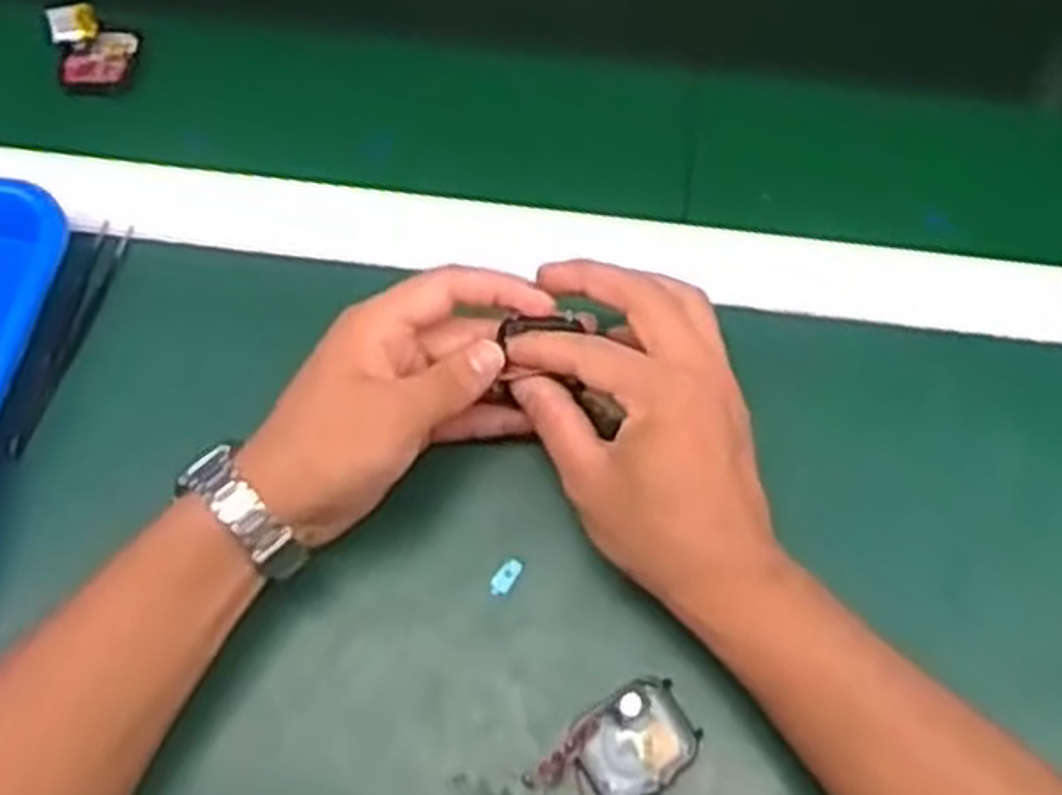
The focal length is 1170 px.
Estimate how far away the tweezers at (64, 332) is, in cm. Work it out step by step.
Edges: (105, 228), (3, 466)
Physical size across the view ≈ 11.9 cm
Size in the image = sqrt((105 - 3)^2 + (466 - 228)^2) = 259 px
Depth = focal length * physical size / size in the image = 1170 * 11.9 / 259 = 53.8 cm
